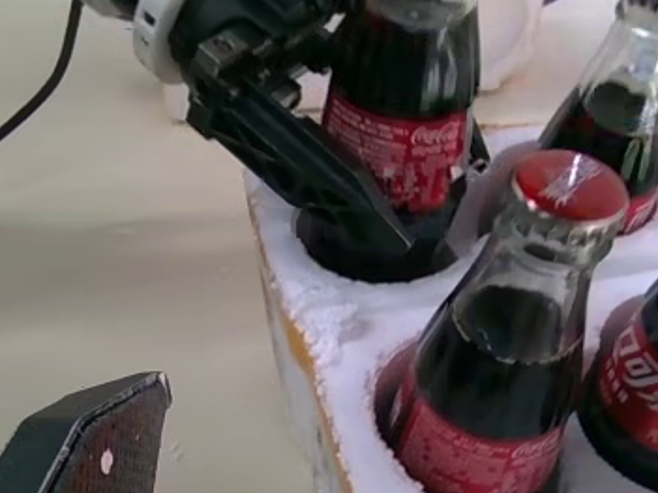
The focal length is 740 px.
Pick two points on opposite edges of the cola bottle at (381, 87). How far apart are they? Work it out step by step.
True span ≈ 4.7 cm
Edge pixels: (331, 79), (471, 103)
Apparent span = √((471 - 331)² + (103 - 79)²) = 142 px
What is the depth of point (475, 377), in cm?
19.6
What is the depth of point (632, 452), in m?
0.239
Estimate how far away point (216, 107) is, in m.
0.238
